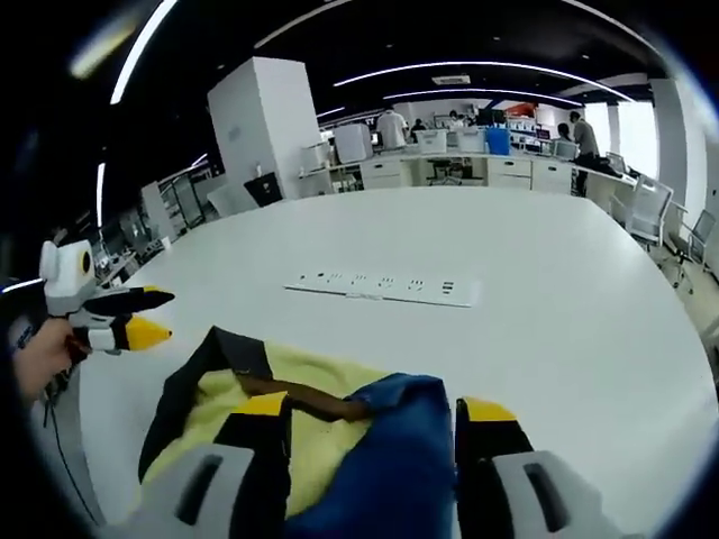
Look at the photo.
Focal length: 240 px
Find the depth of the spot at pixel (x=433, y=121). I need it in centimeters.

Somewhere near 495.6 centimeters.

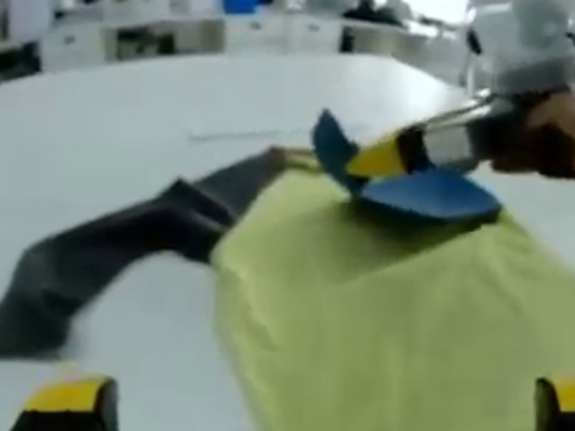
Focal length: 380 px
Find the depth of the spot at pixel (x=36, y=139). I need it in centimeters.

Somewhere near 51.3 centimeters.

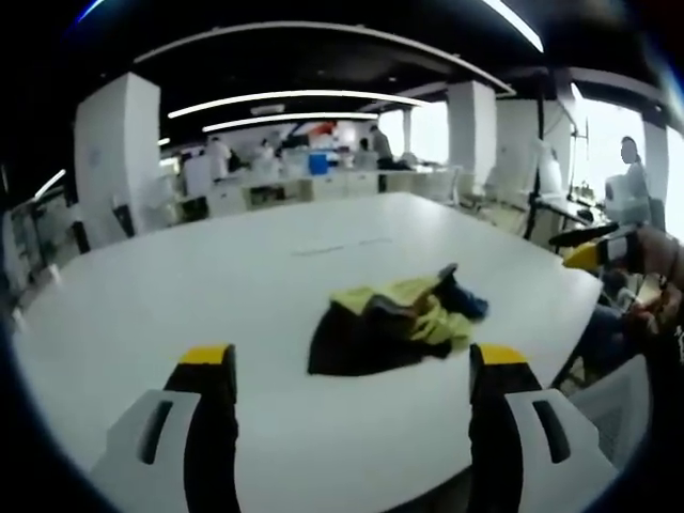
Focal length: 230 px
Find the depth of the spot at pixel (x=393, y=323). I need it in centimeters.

Somewhere near 28.8 centimeters.

